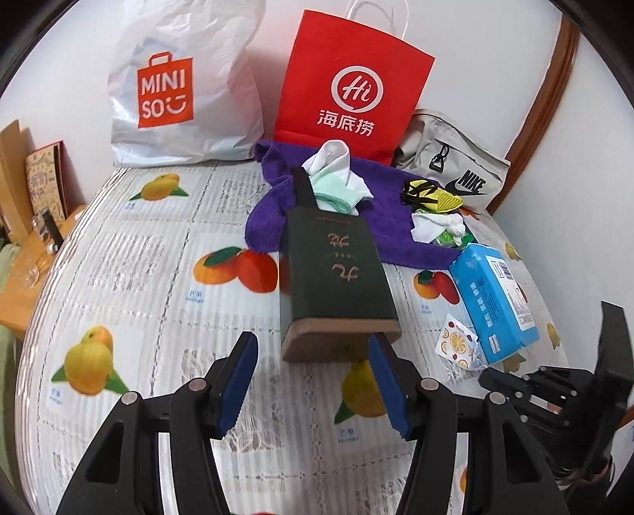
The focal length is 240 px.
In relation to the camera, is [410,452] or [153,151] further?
[153,151]

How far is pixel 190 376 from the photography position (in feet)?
0.51

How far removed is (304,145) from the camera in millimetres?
374

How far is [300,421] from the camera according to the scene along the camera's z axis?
0.516 ft

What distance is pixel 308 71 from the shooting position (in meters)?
0.27

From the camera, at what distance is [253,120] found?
1.015 feet

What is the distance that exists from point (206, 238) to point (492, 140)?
0.79 metres

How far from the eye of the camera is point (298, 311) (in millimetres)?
150

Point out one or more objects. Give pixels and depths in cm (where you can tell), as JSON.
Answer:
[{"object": "purple terry towel", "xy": [380, 230]}, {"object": "desk", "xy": [131, 285], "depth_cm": 18.1}]

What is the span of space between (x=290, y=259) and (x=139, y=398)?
13.7 centimetres

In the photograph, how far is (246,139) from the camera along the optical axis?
1.046 feet

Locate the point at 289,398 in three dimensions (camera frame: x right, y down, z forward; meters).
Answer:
(-0.018, 0.094, 0.167)

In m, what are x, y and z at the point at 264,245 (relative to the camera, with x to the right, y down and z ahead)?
(-0.048, -0.030, 0.238)

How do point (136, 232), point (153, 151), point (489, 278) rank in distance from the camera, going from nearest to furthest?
1. point (136, 232)
2. point (489, 278)
3. point (153, 151)

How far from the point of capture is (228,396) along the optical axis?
75 mm

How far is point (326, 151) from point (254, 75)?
24.3 centimetres

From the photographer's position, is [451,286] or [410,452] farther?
[451,286]

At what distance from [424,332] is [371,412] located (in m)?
0.11
